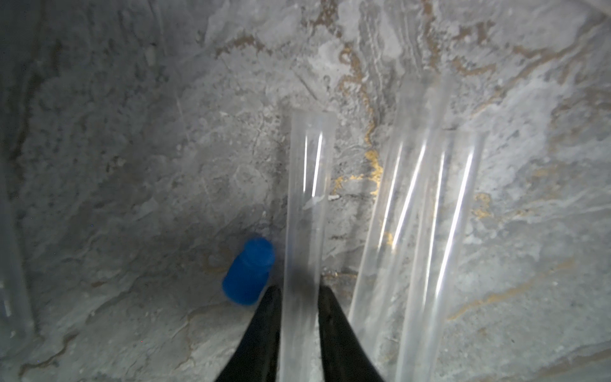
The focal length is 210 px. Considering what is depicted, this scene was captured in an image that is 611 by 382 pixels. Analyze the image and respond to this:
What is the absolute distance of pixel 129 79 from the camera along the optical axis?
0.077 meters

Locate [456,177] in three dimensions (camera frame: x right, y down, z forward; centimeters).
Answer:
(6.1, -0.1, 8.4)

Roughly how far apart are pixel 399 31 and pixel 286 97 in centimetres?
4.4

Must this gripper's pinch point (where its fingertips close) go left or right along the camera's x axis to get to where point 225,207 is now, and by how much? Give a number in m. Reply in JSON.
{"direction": "left", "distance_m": 0.031}

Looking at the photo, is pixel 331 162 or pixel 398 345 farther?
pixel 398 345

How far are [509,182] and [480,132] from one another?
0.024m

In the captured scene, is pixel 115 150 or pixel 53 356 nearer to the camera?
pixel 115 150

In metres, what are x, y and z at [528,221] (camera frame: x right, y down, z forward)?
(0.094, 0.016, 0.089)

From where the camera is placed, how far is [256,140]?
82 millimetres

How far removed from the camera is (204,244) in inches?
3.62

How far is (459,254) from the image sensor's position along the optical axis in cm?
9.2

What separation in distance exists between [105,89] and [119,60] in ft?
0.037

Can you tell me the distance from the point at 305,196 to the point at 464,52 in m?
0.074

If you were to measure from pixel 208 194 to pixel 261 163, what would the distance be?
25mm

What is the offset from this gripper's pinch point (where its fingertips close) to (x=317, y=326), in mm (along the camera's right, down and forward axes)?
(7, 13, 5)

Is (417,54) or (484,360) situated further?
(484,360)

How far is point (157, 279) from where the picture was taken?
0.315 ft

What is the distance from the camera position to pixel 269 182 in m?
0.085

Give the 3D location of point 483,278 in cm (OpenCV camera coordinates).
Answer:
(8.1, 4.1, 9.5)

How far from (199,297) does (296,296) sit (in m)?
0.045

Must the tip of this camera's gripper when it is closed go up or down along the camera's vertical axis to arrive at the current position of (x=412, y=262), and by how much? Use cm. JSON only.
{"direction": "up", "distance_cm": 1.7}

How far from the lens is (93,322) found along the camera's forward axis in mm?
101

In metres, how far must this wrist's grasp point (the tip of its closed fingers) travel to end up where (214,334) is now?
0.047

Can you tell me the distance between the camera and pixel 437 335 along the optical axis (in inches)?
4.04

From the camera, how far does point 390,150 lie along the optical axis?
0.082m
